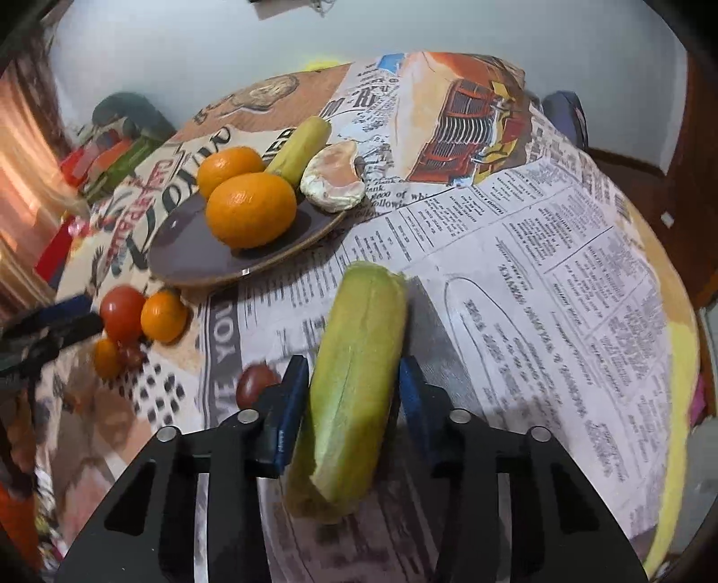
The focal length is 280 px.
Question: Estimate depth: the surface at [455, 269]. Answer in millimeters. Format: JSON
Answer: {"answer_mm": 150}

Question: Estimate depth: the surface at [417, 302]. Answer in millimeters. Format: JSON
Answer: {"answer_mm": 146}

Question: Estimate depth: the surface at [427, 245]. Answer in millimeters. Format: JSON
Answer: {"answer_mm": 163}

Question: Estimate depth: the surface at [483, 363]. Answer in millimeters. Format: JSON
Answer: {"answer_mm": 119}

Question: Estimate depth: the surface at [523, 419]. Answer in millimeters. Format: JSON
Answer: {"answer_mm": 98}

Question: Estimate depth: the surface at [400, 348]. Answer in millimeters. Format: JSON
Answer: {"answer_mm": 112}

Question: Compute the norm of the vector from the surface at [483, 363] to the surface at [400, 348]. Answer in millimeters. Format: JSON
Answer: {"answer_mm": 44}

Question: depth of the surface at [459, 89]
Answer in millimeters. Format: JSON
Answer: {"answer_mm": 257}

